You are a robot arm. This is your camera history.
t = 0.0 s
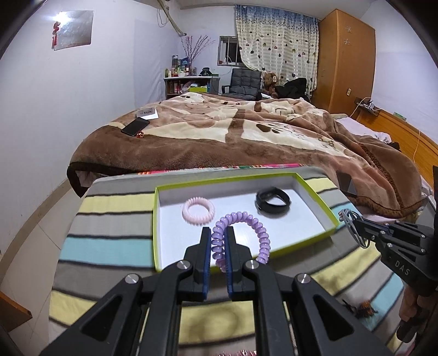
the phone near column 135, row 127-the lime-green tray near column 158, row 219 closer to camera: the lime-green tray
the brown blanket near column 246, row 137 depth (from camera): 72 cm
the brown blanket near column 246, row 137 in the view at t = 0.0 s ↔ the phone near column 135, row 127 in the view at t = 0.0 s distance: 52 cm
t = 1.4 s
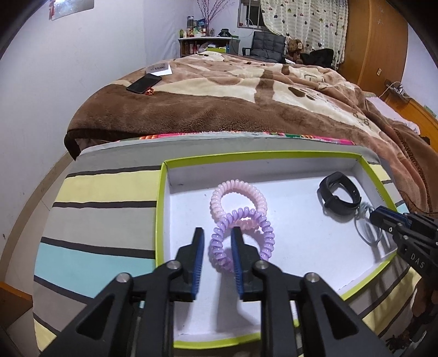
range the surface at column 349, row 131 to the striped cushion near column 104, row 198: 67 cm
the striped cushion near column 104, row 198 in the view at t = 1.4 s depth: 16 cm
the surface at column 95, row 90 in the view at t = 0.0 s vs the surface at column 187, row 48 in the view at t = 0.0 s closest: the surface at column 95, row 90 in the view at t = 0.0 s
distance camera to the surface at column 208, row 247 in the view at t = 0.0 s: 9 cm
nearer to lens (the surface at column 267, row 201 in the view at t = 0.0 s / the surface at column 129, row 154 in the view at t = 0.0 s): the surface at column 267, row 201 in the view at t = 0.0 s
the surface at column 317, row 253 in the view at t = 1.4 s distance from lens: 13 cm
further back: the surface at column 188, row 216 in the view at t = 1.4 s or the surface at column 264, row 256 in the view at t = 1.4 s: the surface at column 188, row 216 in the view at t = 1.4 s
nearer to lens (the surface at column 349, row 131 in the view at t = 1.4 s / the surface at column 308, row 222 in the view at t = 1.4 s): the surface at column 308, row 222 in the view at t = 1.4 s
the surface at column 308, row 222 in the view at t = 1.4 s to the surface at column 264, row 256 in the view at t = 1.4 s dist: 7 cm
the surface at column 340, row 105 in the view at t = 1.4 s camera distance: 60 cm
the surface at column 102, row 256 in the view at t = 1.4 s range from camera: 12 cm
